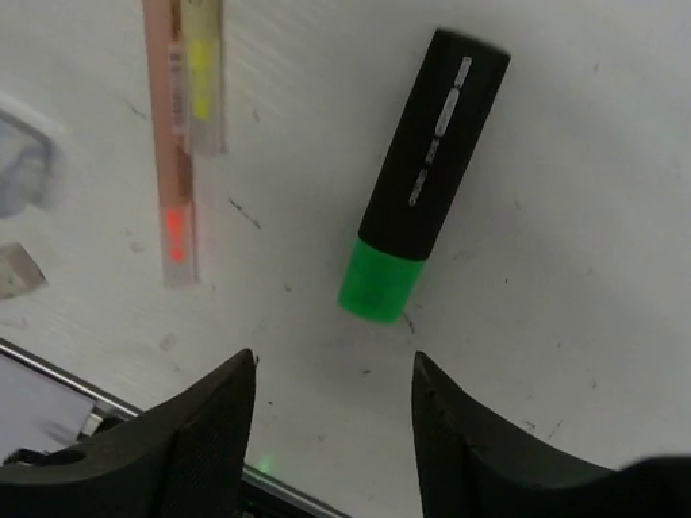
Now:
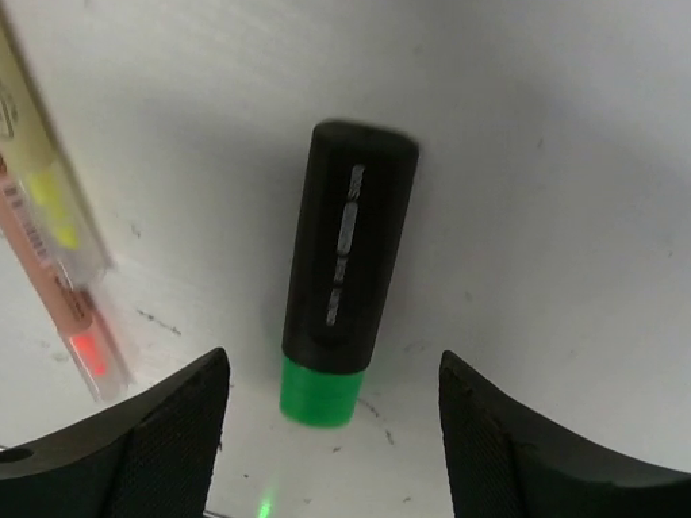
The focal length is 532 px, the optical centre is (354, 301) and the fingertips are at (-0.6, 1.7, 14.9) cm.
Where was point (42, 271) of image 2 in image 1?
[171, 138]
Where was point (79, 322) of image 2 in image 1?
[181, 198]
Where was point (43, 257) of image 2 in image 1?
[177, 124]
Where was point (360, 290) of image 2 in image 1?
[441, 178]
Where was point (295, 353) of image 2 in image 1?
[371, 235]
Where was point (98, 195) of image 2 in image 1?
[236, 77]
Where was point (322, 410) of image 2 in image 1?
[379, 298]
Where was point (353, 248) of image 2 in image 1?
[446, 133]
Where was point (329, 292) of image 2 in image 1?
[417, 173]
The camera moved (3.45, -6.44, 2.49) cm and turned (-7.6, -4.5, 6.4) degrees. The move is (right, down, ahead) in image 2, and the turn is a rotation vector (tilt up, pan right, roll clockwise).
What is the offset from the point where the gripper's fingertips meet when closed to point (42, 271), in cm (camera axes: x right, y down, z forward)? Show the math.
Same point in image 1: (171, 138)
Lens distortion: small
Without the rotation = (171, 138) rotated by (7.6, 4.5, -6.4) degrees = (188, 83)
Disparity in y = 83 - 271 = -188 px
Pixels from centre = 83 - 301 = -218 px
Depth = (focal length × move down - pixels from centre × move ahead) / disparity = (532 × (-6.44) - (-218) × 2.49) / (-188) = (-3426.08 - (-542.82)) / (-188) = -2883.26 / (-188) = 15.3 cm
Right of the camera ≈ -9.1 cm
Down from the camera ≈ -0.9 cm
Offset = (right, down, depth) - fingertips = (-9.1, -0.9, 15.3) - (-0.6, 1.7, 14.9) = (-8.5, -2.6, 0.4) cm
Between the fingers? no
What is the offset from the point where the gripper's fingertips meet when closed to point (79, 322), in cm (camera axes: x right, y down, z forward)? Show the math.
Same point in image 1: (181, 198)
Lens distortion: small
Without the rotation = (181, 198) rotated by (7.6, 4.5, -6.4) degrees = (207, 144)
Disparity in y = 144 - 322 = -178 px
Pixels from centre = 144 - 301 = -157 px
Depth = (focal length × move down - pixels from centre × move ahead) / disparity = (532 × (-6.44) - (-157) × 2.49) / (-178) = (-3426.08 - (-390.93)) / (-178) = -3035.15 / (-178) = 17.1 cm
Right of the camera ≈ -9.0 cm
Down from the camera ≈ 0.7 cm
Offset = (right, down, depth) - fingertips = (-9.0, 0.7, 17.1) - (-0.6, 1.7, 14.9) = (-8.4, -1.0, 2.2) cm
Between the fingers? no
